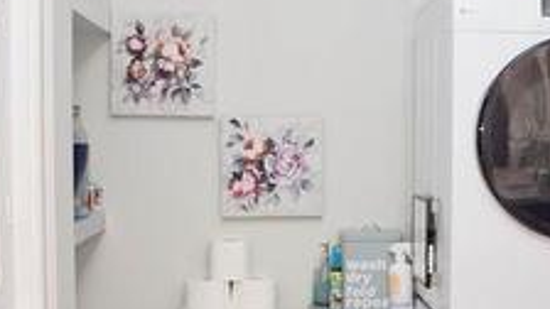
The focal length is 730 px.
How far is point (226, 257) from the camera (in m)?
2.34
